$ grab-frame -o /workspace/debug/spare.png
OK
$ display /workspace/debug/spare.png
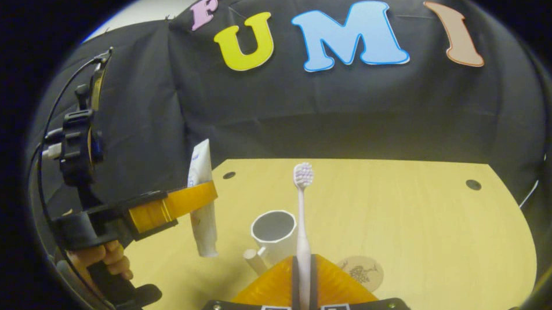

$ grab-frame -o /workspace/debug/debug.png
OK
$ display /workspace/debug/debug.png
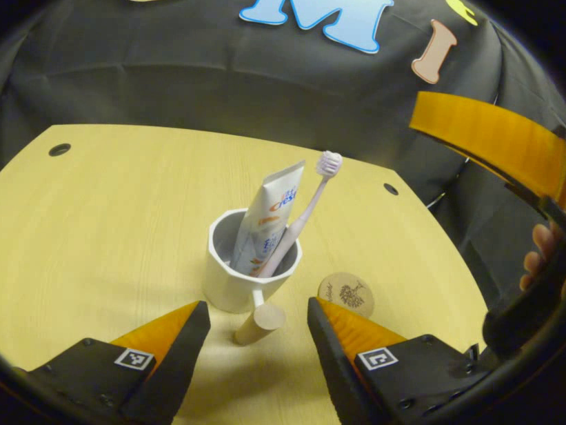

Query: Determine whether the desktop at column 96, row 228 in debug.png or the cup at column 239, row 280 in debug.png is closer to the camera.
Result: That's the cup.
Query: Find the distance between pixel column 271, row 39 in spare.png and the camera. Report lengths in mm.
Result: Around 626 mm.
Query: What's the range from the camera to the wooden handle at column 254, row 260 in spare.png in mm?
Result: About 195 mm.
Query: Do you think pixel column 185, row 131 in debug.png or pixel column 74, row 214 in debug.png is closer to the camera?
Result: Pixel column 74, row 214 in debug.png is closer to the camera.
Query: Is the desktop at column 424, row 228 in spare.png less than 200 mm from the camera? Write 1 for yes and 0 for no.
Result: 0
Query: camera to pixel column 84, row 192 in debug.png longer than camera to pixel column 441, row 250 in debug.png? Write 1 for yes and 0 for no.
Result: 0
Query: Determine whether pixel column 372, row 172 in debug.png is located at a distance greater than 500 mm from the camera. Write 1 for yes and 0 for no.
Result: 1
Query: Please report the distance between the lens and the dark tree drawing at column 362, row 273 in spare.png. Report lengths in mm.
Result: About 211 mm from the camera.
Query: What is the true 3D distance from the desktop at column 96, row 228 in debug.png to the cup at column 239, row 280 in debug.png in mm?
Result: About 236 mm, straight-line.
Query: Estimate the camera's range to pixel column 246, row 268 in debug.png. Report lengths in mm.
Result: It's about 217 mm away.
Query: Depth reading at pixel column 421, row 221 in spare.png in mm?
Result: It's about 275 mm away.
